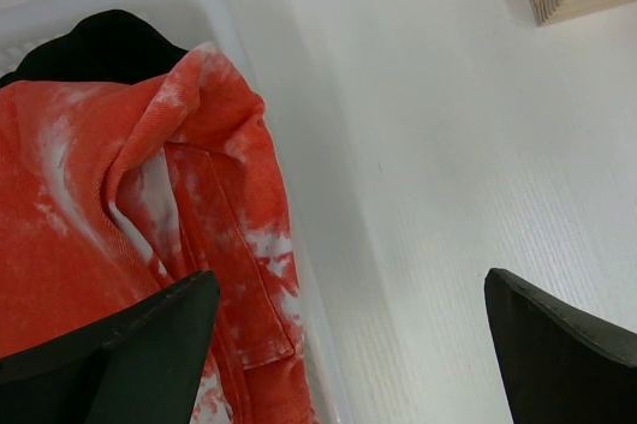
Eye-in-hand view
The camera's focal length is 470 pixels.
Question: Distance, please: fingertips to the red-orange garment located at <103, 191>. (in centimeters) Leave out the unit.
Answer: 10.7

Question: teleop check: sideways distance from claw to the cloth located at <114, 47> in centimeters? Leave out the unit. Count right as positive.
Answer: -13.1

Question: Looking at the image, is the white bin located at <178, 5> situated on the gripper's left or right?
Answer: left

Question: Robot self-check: advance 7 centimeters in gripper direction; still short of the cloth located at <114, 47>?
Answer: Yes

